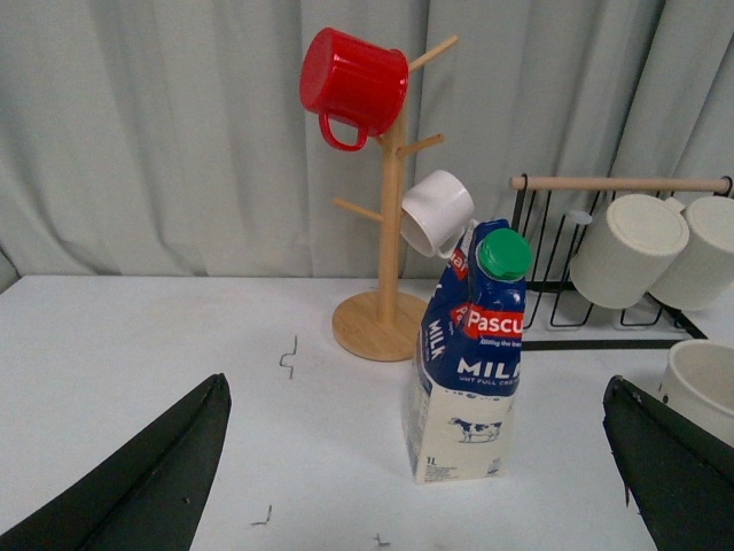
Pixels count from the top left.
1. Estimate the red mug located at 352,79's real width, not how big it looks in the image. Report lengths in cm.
8.8
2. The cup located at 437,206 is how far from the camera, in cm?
46.4
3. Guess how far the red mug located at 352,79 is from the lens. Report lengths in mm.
352
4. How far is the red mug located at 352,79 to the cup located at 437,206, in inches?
6.3
